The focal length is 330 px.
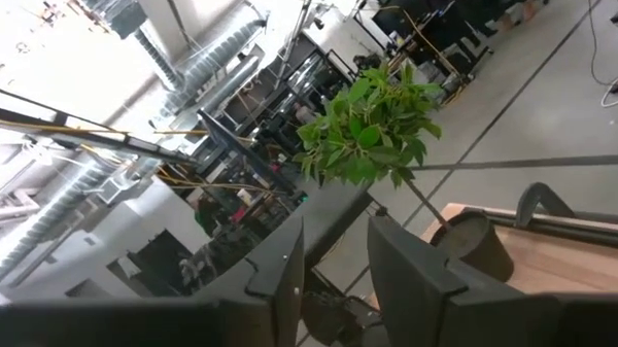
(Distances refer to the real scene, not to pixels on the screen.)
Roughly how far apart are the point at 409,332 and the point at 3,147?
4.057 meters

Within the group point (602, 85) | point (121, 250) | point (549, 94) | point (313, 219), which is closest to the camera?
point (313, 219)

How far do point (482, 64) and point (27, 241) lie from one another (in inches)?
240.58

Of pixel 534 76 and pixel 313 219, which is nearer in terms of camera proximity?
pixel 313 219

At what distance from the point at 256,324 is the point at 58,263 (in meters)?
5.310

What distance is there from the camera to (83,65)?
2707mm

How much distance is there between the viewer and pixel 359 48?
490.6 centimetres

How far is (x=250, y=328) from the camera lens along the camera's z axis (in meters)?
0.042

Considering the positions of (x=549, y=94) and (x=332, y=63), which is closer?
(x=549, y=94)

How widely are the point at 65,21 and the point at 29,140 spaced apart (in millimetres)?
1514

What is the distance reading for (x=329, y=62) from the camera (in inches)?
193.25

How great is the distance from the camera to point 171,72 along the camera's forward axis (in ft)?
12.078

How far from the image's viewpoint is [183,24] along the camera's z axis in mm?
3664

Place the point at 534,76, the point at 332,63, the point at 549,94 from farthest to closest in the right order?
the point at 332,63
the point at 534,76
the point at 549,94

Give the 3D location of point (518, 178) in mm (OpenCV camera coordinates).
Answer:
(1398, 34, 2215)

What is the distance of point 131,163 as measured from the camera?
409.7 centimetres

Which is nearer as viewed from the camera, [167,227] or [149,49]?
[149,49]

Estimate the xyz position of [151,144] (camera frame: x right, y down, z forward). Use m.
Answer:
(-1.700, -0.313, 3.593)

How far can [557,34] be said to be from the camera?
339.3cm

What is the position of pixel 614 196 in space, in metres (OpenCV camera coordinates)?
(1.452, 0.107, 1.577)

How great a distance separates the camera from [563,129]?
7.286 ft

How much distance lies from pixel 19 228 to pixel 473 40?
596.3 centimetres

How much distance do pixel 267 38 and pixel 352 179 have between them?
4.625 meters
